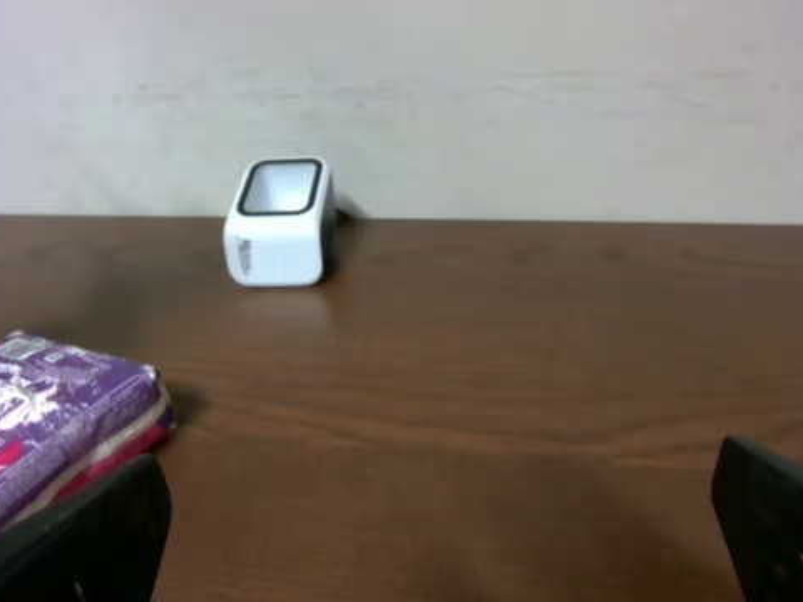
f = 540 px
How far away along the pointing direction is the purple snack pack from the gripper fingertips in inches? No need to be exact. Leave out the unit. 6
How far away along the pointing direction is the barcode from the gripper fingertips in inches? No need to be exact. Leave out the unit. 8
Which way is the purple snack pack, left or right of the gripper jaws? left
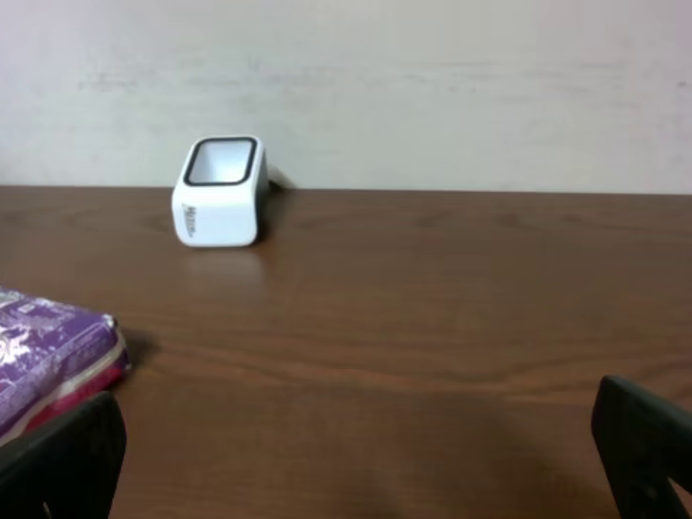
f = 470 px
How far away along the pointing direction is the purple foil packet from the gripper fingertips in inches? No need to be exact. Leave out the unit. 6
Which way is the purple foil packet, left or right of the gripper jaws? left
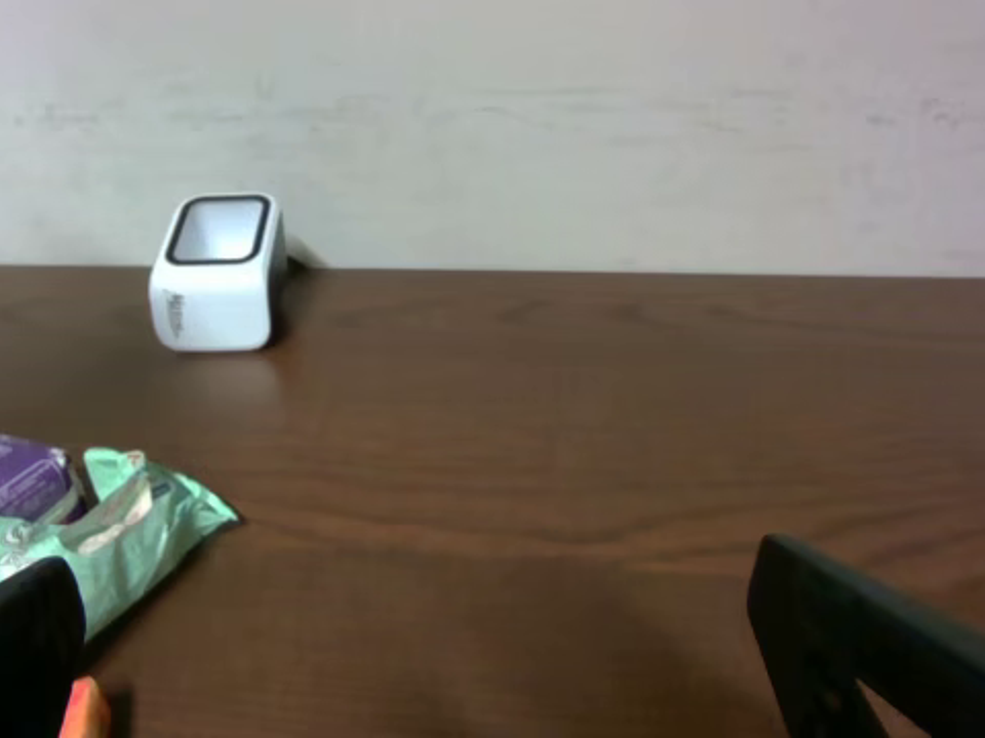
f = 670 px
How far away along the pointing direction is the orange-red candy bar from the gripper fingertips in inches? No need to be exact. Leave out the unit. 4
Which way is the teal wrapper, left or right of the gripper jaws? left
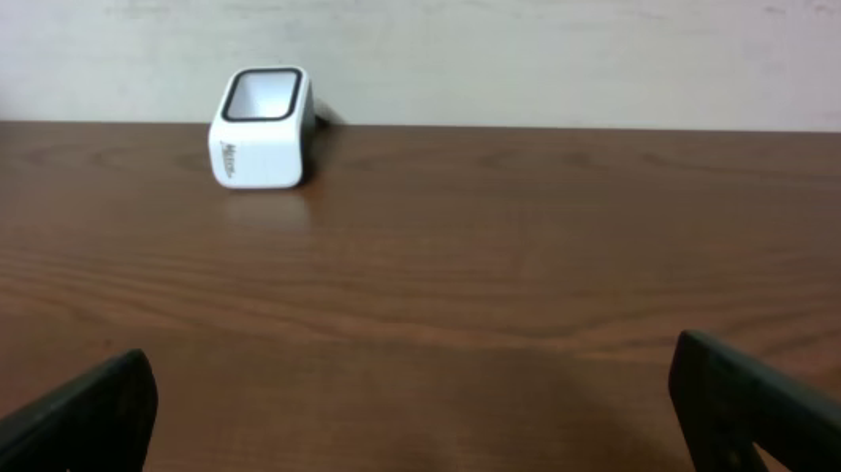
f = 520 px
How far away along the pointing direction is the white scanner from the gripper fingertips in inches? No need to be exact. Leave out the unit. 15
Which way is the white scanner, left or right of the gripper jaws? left
